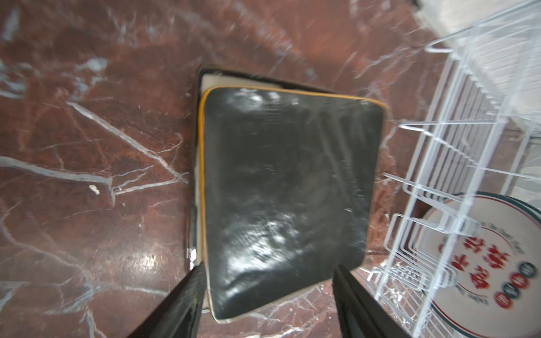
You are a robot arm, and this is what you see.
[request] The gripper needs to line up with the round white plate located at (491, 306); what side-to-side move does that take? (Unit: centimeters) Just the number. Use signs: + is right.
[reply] 30.9
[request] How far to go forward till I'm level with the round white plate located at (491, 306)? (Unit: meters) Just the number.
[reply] 0.089
